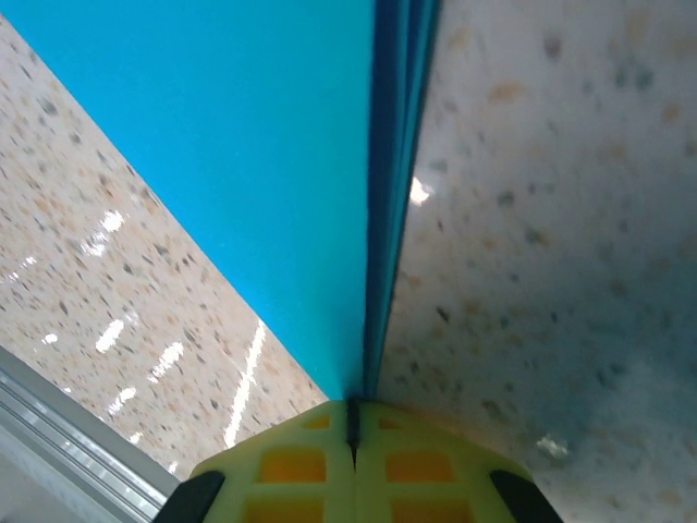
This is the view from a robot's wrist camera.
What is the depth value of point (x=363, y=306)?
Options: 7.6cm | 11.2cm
7.6cm
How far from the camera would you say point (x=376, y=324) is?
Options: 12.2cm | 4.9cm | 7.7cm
7.7cm
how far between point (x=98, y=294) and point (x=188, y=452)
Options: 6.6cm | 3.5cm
6.6cm
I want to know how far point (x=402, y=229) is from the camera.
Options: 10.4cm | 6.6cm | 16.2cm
6.6cm
